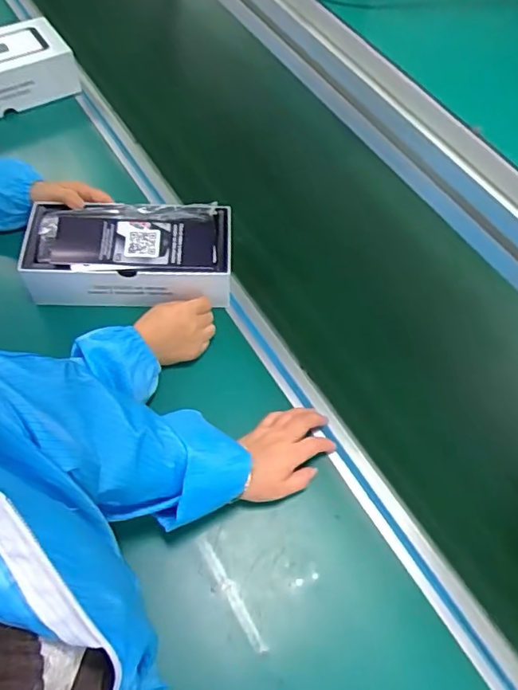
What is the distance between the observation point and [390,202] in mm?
985

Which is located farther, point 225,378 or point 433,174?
point 225,378

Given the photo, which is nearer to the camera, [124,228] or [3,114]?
[124,228]

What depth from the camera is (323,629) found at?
0.57m

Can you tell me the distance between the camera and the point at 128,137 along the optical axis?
0.96 meters

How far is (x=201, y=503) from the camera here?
21.12 inches

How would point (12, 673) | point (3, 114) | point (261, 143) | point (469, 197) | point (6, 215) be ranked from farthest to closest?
point (261, 143) → point (3, 114) → point (6, 215) → point (469, 197) → point (12, 673)

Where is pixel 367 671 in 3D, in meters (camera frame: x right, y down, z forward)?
(0.111, 0.334, 0.549)

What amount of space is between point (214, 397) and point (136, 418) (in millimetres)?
193

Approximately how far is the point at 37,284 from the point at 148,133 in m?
0.84

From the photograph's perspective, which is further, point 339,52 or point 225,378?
point 225,378

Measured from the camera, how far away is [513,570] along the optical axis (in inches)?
25.04

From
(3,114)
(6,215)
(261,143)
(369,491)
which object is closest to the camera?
(369,491)

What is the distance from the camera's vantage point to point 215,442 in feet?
1.83

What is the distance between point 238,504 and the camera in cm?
59.5

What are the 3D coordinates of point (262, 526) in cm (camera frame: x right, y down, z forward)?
(0.4, 20.0, 59.4)

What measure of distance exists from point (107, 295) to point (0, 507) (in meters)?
0.49

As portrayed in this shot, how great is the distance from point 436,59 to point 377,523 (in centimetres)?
46.3

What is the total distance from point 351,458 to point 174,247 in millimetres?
343

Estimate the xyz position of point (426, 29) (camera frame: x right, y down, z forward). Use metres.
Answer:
(0.123, -0.233, 0.395)

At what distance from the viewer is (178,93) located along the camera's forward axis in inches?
51.51

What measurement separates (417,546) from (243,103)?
38.36 inches

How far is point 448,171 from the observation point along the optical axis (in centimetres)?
33.4
